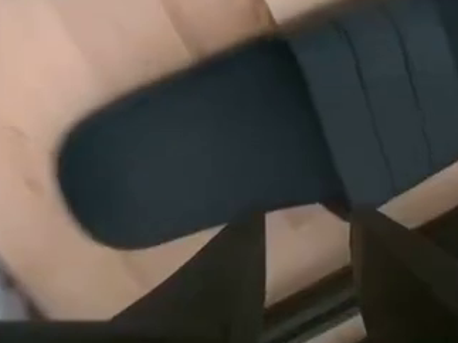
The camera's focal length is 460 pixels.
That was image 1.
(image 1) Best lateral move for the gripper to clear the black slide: left.
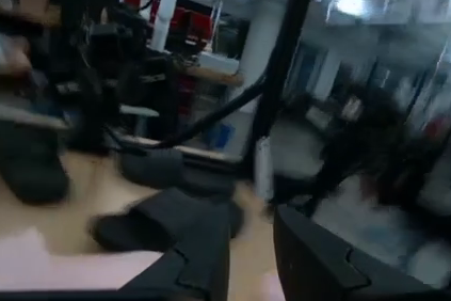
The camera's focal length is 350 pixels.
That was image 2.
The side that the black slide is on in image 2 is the left.
